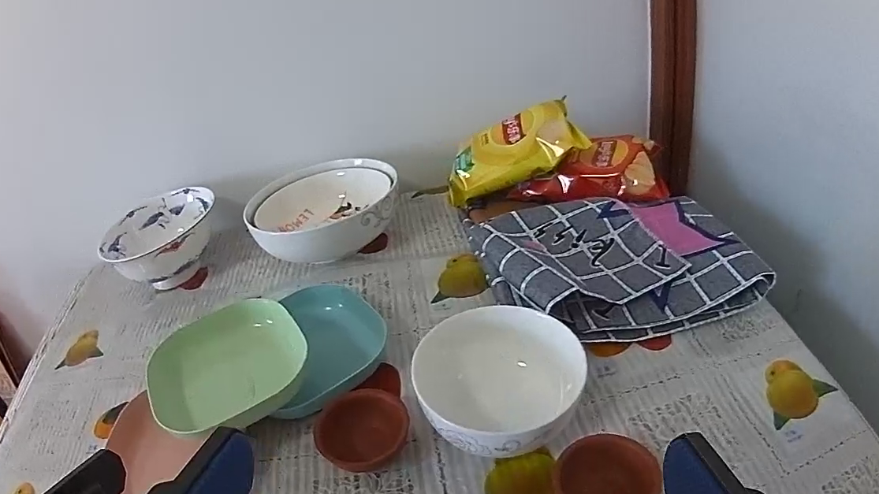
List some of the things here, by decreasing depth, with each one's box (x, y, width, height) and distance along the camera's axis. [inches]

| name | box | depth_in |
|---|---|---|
| white bowl | [244, 158, 153, 105] | 25.3 |
| white bowl | [99, 187, 115, 103] | 24.4 |
| yellow chip bag | [449, 98, 142, 108] | 22.0 |
| red chip bag | [507, 136, 163, 66] | 21.7 |
| folded checkered cloth | [466, 197, 309, 145] | 18.0 |
| blue square plate | [270, 284, 117, 135] | 17.7 |
| green square plate | [147, 299, 160, 135] | 15.6 |
| white bowl | [411, 306, 176, 152] | 14.9 |
| brown clay bowl | [313, 388, 97, 85] | 14.1 |

